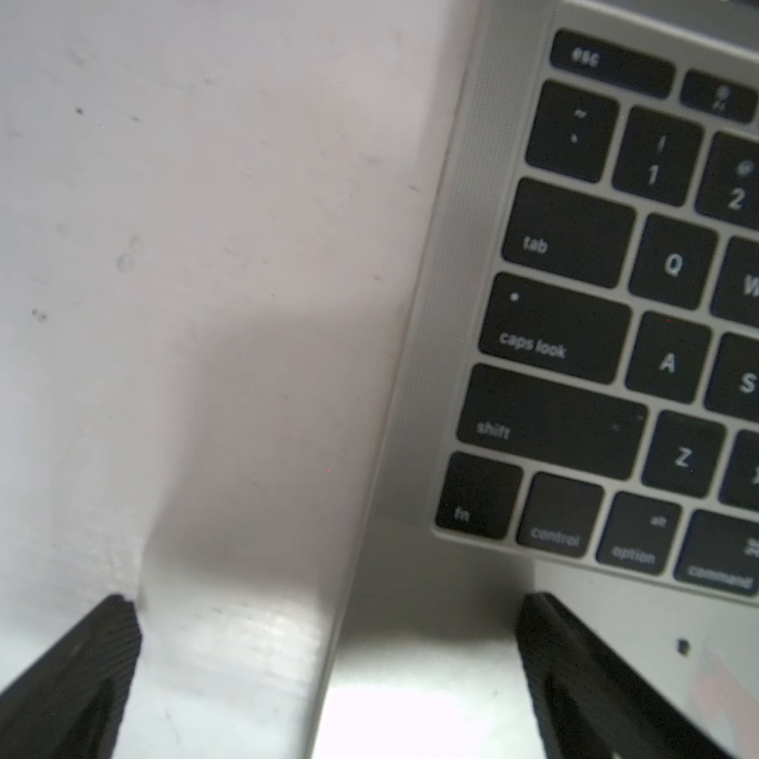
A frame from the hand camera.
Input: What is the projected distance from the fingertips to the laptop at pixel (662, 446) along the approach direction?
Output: 0.009 m
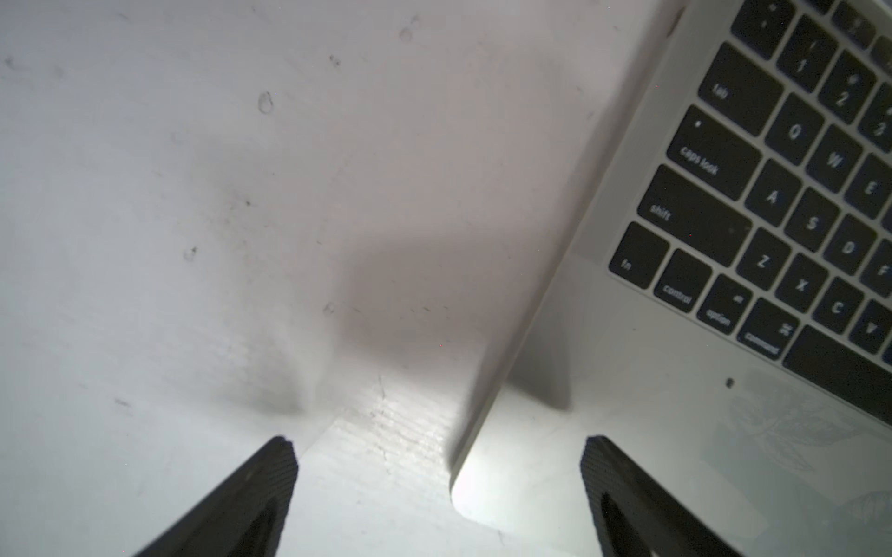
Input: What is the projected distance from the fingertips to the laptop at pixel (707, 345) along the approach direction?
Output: 0.028 m
